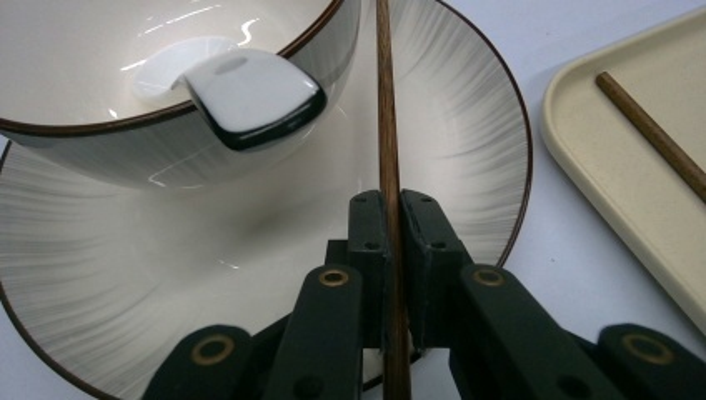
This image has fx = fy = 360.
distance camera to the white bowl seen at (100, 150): 8.0 centimetres
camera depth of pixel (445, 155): 14.0 centimetres
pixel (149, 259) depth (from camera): 13.1 centimetres
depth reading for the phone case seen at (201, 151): not found
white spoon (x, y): (250, 104)
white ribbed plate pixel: (465, 142)
